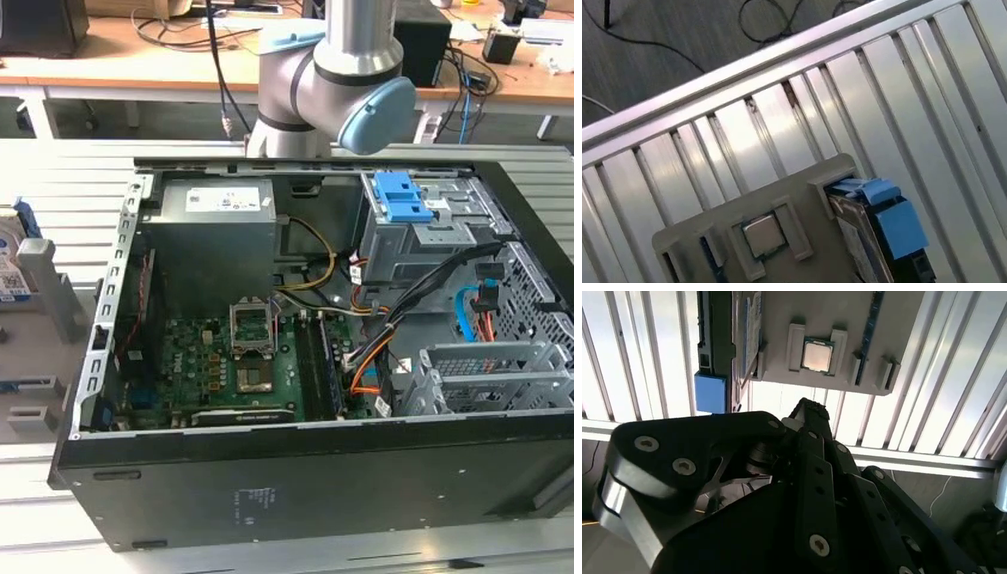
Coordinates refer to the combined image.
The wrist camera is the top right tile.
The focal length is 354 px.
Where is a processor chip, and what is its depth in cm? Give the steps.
Location: (761, 233)
Endpoints: (756, 219), (772, 253)
Size in the image = √((772 - 756)² + (253 - 219)²) = 38 px
True size ≈ 3.4 cm
Depth = focal length × true size / size in the image = 354 × 3.4 / 38 = 31.7 cm
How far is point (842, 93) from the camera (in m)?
0.349
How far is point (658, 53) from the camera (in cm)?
118.8
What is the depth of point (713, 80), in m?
0.346
